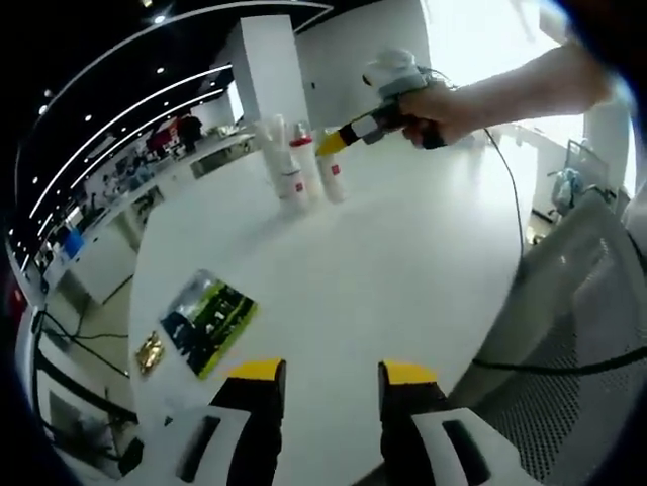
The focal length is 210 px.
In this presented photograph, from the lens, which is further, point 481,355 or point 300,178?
point 300,178

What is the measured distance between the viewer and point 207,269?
1.019 feet

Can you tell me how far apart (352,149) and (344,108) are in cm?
261.9

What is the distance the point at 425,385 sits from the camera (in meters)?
0.078

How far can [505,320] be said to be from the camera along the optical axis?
0.571 feet

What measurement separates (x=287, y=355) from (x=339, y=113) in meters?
3.384

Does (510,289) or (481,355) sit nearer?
(481,355)

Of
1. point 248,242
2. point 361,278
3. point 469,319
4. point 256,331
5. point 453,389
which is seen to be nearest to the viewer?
point 453,389

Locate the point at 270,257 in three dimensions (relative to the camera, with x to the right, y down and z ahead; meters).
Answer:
(-0.093, -0.009, 0.306)

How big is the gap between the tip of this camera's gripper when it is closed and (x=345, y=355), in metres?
0.074

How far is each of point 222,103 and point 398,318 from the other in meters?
6.057

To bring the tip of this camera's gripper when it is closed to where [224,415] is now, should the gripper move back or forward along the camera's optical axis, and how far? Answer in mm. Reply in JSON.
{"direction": "back", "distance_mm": 68}

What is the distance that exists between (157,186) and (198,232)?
2.033 m

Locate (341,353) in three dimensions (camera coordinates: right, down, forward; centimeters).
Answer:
(0.7, 8.5, 19.0)

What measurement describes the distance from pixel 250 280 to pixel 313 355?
0.143 m

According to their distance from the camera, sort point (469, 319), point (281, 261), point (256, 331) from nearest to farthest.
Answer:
1. point (469, 319)
2. point (256, 331)
3. point (281, 261)

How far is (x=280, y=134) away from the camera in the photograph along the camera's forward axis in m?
0.310

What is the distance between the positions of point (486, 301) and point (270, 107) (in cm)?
286.9

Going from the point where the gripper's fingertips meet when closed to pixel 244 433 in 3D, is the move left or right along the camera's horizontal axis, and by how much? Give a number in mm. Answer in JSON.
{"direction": "left", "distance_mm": 27}

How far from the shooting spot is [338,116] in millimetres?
2693

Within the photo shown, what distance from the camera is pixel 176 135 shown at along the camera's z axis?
2.786m

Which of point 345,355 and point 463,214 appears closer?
point 345,355

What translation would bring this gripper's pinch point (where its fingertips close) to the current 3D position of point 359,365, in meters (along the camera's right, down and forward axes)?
(0.026, 0.041, 0.055)

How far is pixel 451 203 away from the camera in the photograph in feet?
1.144

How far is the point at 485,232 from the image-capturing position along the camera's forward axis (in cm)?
27.8

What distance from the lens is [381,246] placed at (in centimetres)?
28.8

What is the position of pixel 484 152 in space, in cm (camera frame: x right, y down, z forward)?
(59.8, -44.2, 60.4)
